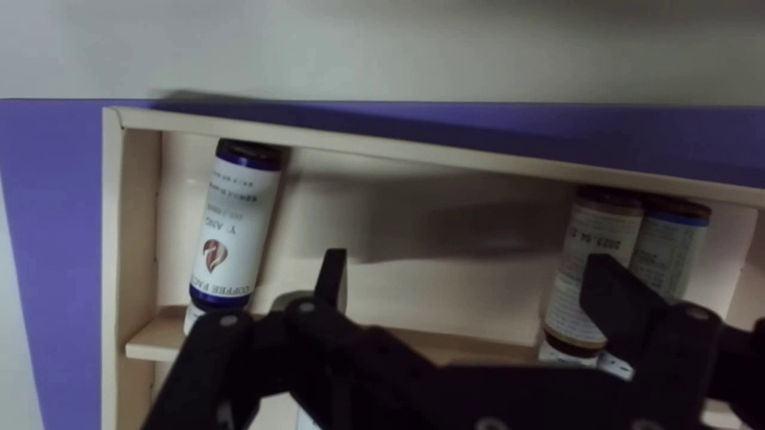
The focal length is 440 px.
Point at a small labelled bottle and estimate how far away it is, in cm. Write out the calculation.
Location: (248, 162)
Edge pixels: (199, 233), (262, 247)
Size in the image = √((262 − 199)² + (247 − 233)²) = 65 px
Real size ≈ 2.3 cm
Depth = focal length × real size / size in the image = 440 × 2.3 / 65 = 15.6 cm
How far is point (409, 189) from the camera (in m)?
0.18
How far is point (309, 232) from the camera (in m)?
0.18
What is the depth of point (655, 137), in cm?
17.7
